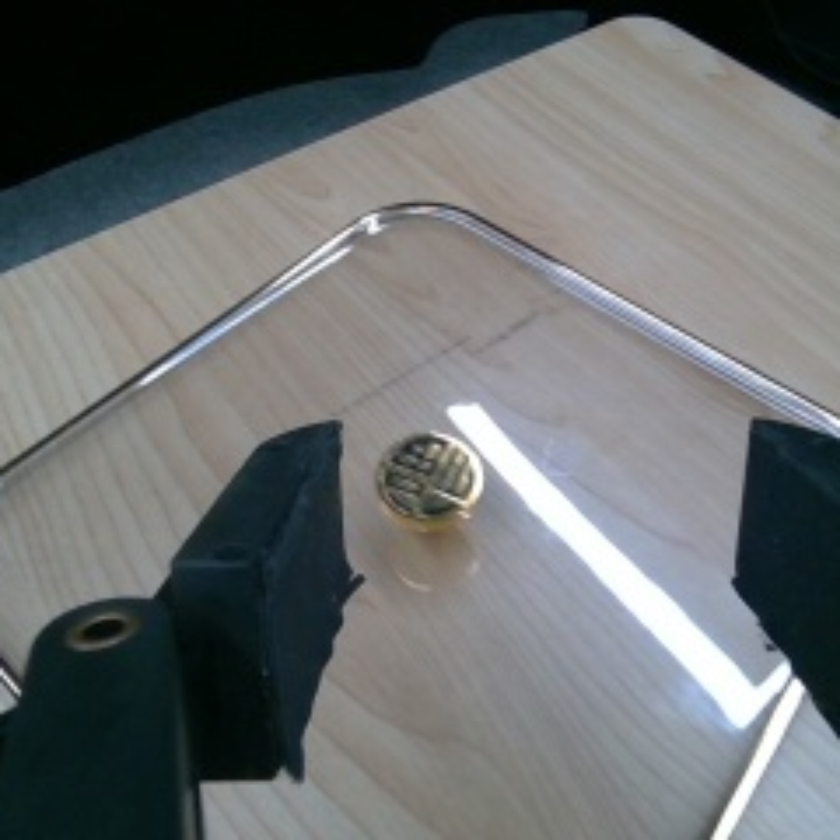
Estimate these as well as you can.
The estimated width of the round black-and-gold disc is 3 centimeters.
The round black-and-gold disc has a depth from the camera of 24 centimeters.
